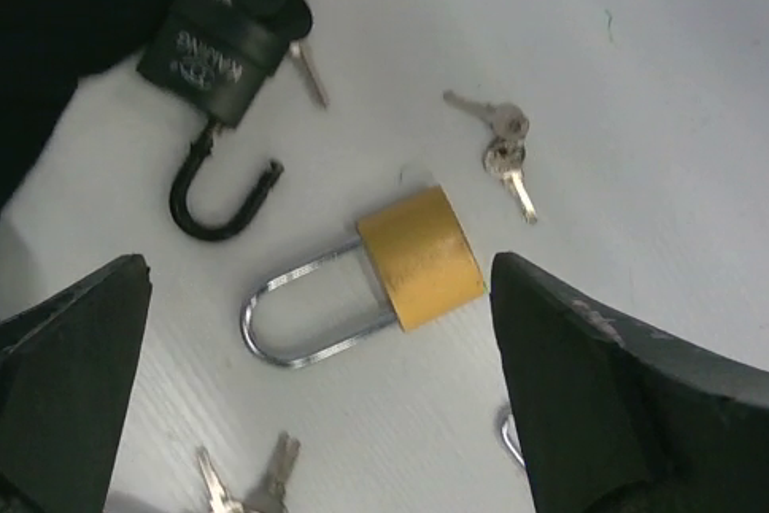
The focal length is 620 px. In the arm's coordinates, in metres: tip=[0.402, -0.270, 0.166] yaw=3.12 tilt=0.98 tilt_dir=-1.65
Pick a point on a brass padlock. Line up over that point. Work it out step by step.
Brass padlock: at (415, 242)
Going straight down, the gripper lands at: (297, 256)
Gap right in the image: about 0.054 m
Gap up in the image: about 0.006 m
Image right, in the arm's axes = (cos(yaw), sin(yaw)) = (cos(3.12), sin(3.12)) = (-1.000, 0.022)
Image up, in the arm's axes = (-sin(yaw), cos(yaw)) = (-0.022, -1.000)
Move = gap right * image right + gap up * image up = 0.054 * (-1.000, 0.022) + 0.006 * (-0.022, -1.000) = (-0.054, -0.005) m
Target = tip + move = (0.402, -0.270) + (-0.054, -0.005) = (0.348, -0.275) m
Length of the move = sqrt((-0.054)^2 + (-0.005)^2) = 0.054 m
Already lined up (within 0.02 m)? 0.054 >= 0.02, so no
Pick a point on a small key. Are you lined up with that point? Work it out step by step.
Small key: at (502, 158)
Going straight down, the gripper lands at: (297, 256)
Gap right in the image: about 0.102 m
Gap up in the image: about 0.048 m
Image right, in the arm's axes = (cos(yaw), sin(yaw)) = (cos(3.12), sin(3.12)) = (-1.000, 0.022)
Image up, in the arm's axes = (-sin(yaw), cos(yaw)) = (-0.022, -1.000)
Move = gap right * image right + gap up * image up = 0.102 * (-1.000, 0.022) + 0.048 * (-0.022, -1.000) = (-0.103, -0.046) m
Target = tip + move = (0.402, -0.270) + (-0.103, -0.046) = (0.299, -0.316) m
Length of the move = sqrt((-0.103)^2 + (-0.046)^2) = 0.113 m
Lined up (within 0.02 m)? 0.113 >= 0.02, so no
